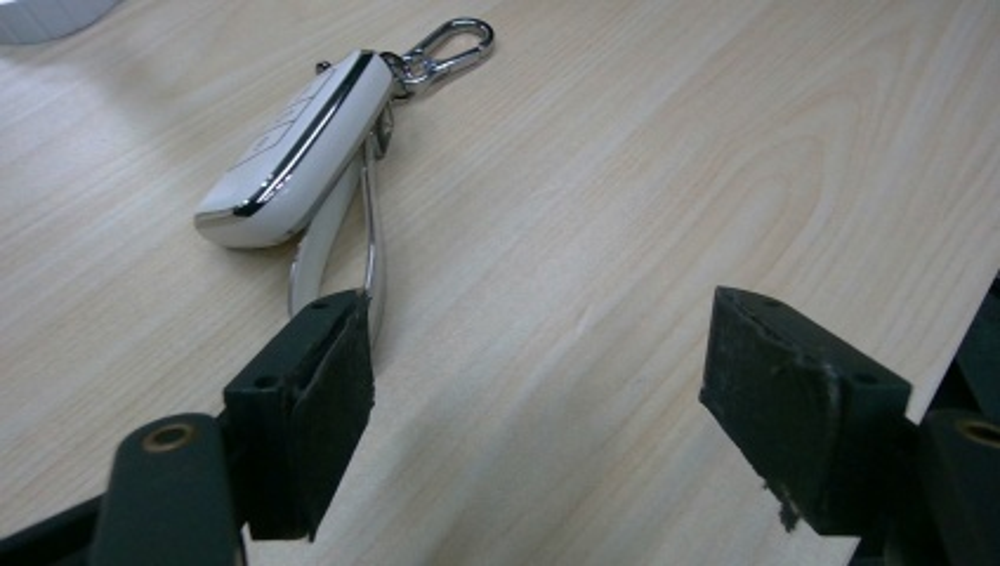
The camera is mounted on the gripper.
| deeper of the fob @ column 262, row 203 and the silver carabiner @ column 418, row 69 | the silver carabiner |
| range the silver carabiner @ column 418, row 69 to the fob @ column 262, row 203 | 83 mm |
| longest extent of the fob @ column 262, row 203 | 70 mm |
